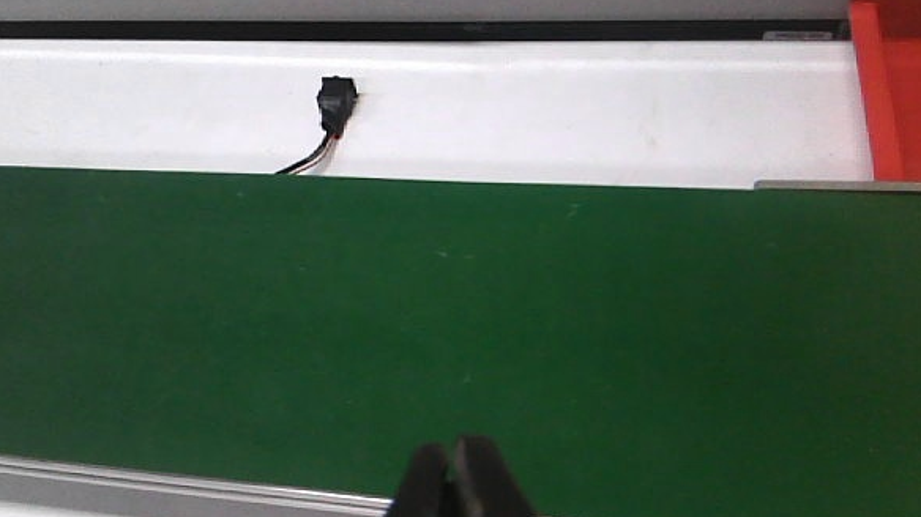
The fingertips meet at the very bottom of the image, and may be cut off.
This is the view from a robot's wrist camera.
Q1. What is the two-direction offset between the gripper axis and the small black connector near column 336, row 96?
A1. That's 73 millimeters left and 15 millimeters up.

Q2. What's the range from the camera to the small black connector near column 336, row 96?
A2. Estimated at 477 millimeters.

